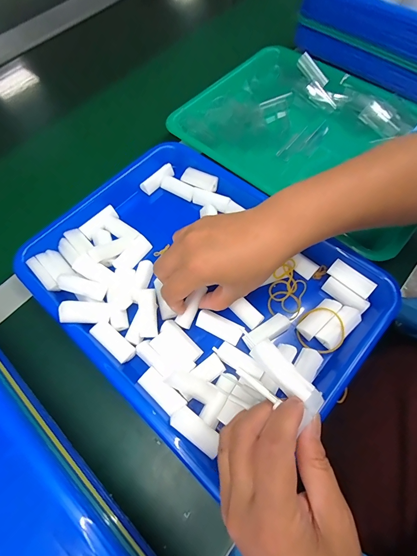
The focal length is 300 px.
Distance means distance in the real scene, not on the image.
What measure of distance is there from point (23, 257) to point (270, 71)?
44.6 cm

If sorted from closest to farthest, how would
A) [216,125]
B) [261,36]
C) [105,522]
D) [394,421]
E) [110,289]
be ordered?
[105,522] → [394,421] → [110,289] → [216,125] → [261,36]

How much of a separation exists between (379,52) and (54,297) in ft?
1.651

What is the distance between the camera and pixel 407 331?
35.5cm

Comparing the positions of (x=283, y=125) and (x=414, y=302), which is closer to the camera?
(x=414, y=302)

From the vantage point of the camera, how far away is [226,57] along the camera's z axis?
5.313 ft

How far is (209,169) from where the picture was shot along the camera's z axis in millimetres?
368

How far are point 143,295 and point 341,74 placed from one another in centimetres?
42.5

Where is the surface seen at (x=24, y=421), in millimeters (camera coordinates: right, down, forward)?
(-133, 104, 215)

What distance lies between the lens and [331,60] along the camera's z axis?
17.49 inches

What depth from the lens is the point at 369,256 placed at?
0.306 m

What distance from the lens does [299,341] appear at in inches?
11.34

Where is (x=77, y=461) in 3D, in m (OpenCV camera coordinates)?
(-0.099, 0.139, 0.226)

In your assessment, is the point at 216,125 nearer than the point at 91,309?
No

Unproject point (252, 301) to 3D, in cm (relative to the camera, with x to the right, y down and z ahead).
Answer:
(4.5, 2.4, 30.6)

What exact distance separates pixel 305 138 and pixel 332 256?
0.191 m

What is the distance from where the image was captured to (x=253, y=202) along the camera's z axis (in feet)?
1.111

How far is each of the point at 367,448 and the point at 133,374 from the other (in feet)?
0.700

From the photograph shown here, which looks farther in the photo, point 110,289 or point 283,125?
point 283,125

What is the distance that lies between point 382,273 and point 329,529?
0.718 ft

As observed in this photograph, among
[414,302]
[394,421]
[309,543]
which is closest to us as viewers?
[309,543]

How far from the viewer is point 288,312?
30.3 cm

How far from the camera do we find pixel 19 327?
0.306 metres
